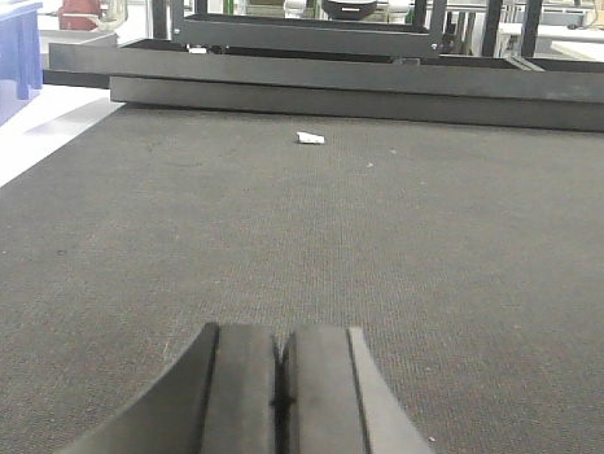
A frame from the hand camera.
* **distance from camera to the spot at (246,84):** 91.8 centimetres
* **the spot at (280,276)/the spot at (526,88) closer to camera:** the spot at (280,276)
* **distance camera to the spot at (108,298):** 41.6 centimetres
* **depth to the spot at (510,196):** 65.6 centimetres
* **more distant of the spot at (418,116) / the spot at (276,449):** the spot at (418,116)
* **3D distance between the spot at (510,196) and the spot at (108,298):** 42.0 centimetres
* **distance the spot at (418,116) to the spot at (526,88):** 14.9 centimetres
